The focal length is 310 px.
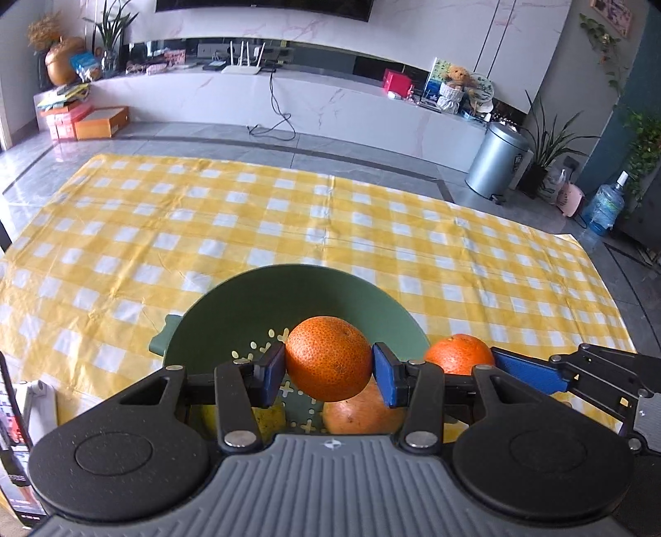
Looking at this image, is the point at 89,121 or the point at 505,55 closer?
the point at 89,121

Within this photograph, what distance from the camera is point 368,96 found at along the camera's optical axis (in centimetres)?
138.0

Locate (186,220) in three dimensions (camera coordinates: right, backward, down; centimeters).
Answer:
(-19.5, -37.7, -7.4)

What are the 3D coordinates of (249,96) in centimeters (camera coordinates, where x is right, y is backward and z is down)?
(-42.9, -136.7, -93.4)

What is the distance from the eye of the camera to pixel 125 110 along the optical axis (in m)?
1.304

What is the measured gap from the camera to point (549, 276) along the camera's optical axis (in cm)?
46.8

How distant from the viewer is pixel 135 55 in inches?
50.90

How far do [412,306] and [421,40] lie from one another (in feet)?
5.568

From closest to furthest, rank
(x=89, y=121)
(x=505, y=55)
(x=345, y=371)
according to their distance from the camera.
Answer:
(x=345, y=371) → (x=89, y=121) → (x=505, y=55)

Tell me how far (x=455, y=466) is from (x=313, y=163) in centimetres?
140.8

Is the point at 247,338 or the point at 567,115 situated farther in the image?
the point at 567,115

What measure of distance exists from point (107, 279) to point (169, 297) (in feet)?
0.294

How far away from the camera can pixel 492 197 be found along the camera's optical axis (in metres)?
1.494

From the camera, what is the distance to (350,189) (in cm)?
49.6

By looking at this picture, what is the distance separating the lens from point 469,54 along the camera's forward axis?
1320mm

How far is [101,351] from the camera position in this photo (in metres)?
0.235

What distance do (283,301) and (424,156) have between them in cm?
162.3

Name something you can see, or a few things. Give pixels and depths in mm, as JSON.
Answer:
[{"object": "green bowl", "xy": [383, 305], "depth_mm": 254}]
